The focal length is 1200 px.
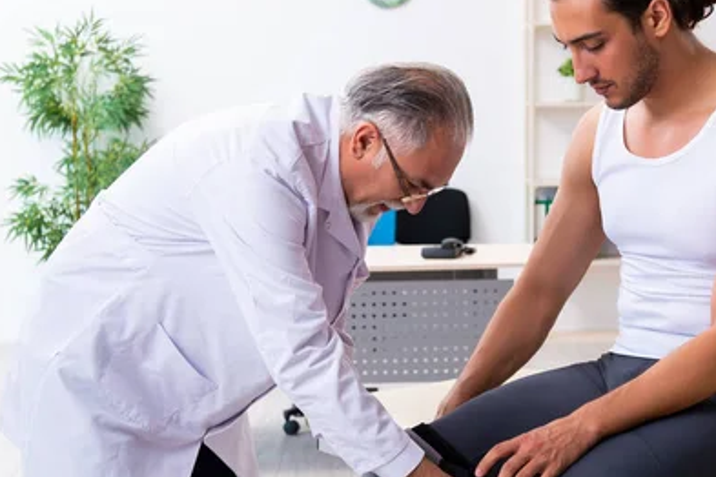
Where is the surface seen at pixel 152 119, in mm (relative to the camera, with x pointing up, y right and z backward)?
(553, -954, -5604)

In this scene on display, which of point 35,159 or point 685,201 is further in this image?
point 35,159

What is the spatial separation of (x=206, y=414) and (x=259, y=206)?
1.13 feet

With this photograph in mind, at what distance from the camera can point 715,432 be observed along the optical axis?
149cm

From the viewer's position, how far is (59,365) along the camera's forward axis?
63.4 inches

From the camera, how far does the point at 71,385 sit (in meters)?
1.61

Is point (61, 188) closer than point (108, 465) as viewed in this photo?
No

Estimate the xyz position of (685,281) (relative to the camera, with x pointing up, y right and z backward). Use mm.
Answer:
(-59, 450, -1641)

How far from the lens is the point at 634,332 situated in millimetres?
1709

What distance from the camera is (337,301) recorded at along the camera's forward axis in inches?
66.3

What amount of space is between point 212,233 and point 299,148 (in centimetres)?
15

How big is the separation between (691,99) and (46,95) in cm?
407

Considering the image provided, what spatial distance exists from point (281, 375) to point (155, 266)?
26 cm

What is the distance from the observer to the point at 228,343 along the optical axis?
63.2 inches

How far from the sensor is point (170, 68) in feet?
18.3

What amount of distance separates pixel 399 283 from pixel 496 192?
2.09 metres

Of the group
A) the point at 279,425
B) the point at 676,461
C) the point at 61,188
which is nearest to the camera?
the point at 676,461

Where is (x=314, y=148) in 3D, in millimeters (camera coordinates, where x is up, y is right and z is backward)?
(117, -57, -1559)

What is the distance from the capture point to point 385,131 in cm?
152

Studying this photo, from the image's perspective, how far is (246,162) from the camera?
1.49 metres

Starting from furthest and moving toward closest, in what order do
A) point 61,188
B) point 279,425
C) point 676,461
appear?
point 61,188 > point 279,425 > point 676,461

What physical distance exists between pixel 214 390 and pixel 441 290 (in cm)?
213

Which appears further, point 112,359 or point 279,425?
point 279,425
